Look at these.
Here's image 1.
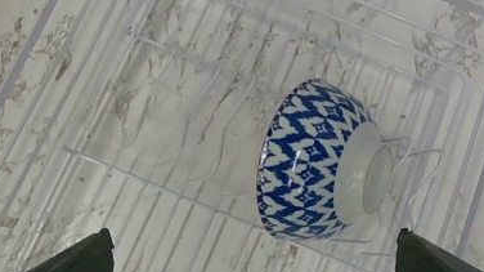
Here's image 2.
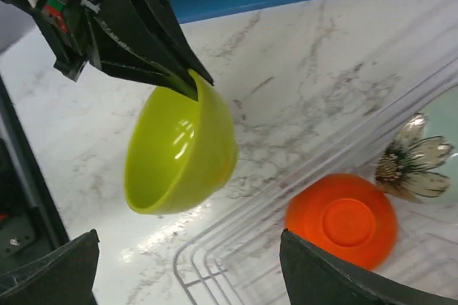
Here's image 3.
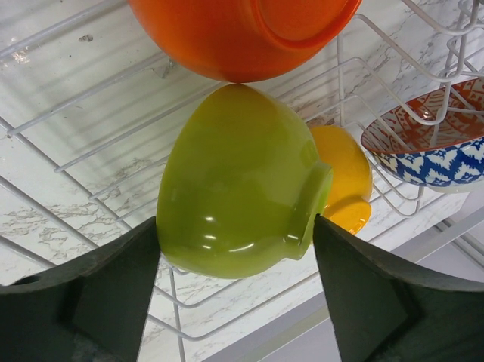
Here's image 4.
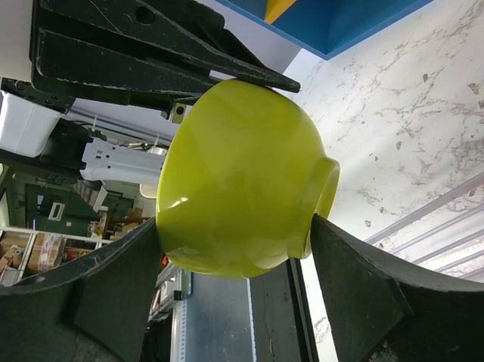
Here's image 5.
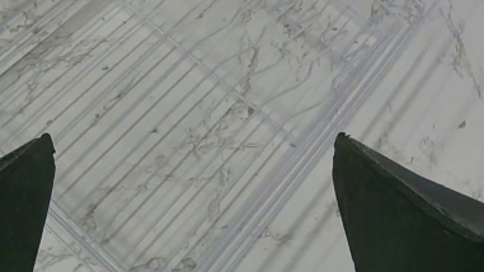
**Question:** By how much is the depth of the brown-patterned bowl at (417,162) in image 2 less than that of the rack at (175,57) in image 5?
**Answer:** 26.4 centimetres.

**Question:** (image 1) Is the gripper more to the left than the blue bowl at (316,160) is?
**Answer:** Yes.

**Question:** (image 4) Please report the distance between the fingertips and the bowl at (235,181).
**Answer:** ~3.9 centimetres.

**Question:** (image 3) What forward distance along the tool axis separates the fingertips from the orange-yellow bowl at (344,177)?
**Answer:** ~5.9 centimetres.

